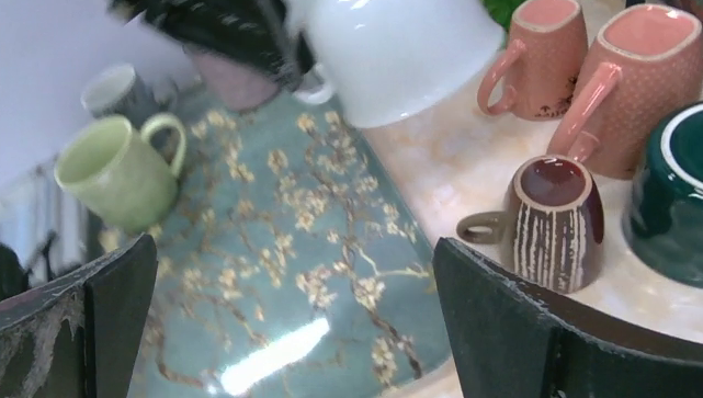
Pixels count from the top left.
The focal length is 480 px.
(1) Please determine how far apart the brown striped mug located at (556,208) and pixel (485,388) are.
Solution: My estimate is 19cm.
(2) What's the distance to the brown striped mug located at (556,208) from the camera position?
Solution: Somewhere near 28cm.
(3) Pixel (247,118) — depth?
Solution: I'd estimate 53cm.
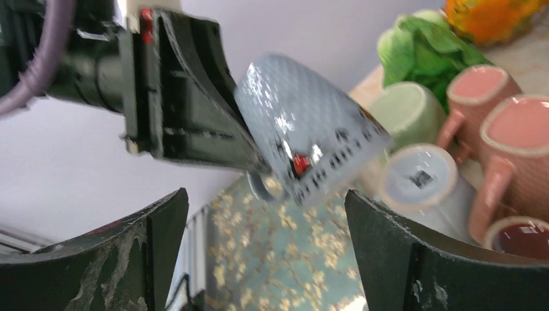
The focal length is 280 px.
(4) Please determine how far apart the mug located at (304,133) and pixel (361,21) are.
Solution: My estimate is 47cm.
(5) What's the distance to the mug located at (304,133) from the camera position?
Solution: Somewhere near 14cm.
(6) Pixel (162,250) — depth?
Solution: I'd estimate 11cm.
